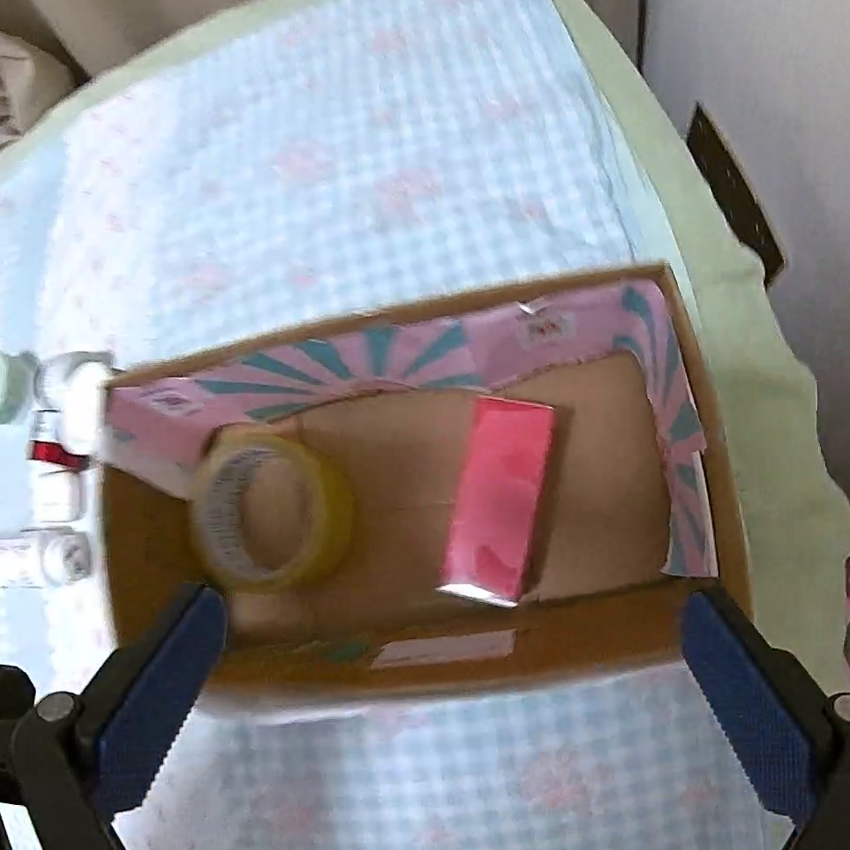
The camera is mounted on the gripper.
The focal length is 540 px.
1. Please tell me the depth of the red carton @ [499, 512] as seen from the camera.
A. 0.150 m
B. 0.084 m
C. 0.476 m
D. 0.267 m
D. 0.267 m
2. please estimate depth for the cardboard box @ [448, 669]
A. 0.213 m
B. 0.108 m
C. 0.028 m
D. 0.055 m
A. 0.213 m
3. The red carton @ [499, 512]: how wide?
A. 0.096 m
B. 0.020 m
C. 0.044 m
C. 0.044 m
